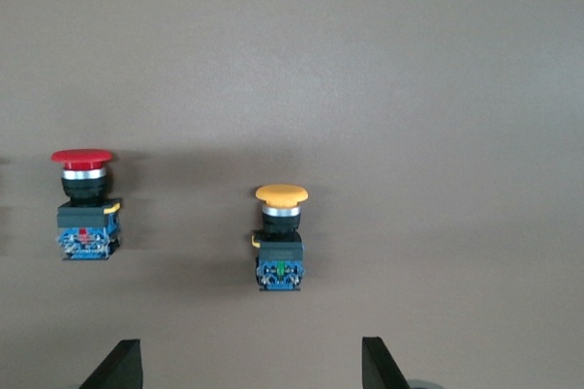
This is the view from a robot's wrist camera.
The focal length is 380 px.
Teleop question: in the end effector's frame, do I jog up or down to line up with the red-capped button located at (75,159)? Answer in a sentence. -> To aim directly at the red-capped button located at (75,159), the end effector must shift, in its own frame, up.
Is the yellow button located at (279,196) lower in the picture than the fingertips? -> No.
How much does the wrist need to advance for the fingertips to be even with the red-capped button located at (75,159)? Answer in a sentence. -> Only counting the approach direction, the red-capped button located at (75,159) is forward of the fingertip plane by 105 mm.
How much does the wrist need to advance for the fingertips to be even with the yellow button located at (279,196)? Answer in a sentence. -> Only counting the approach direction, the yellow button located at (279,196) is forward of the fingertip plane by 121 mm.
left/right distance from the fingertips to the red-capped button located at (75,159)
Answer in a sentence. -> Relative to the jaws, the side-to-side position of the red-capped button located at (75,159) is 127 mm left.
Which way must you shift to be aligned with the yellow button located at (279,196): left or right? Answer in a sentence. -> To reach the yellow button located at (279,196), the hand has to go right.
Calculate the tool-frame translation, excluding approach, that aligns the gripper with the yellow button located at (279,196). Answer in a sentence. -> In the tool frame, pointing the fingers straight at the yellow button located at (279,196) calls for a shift of 14 mm right and 55 mm up.
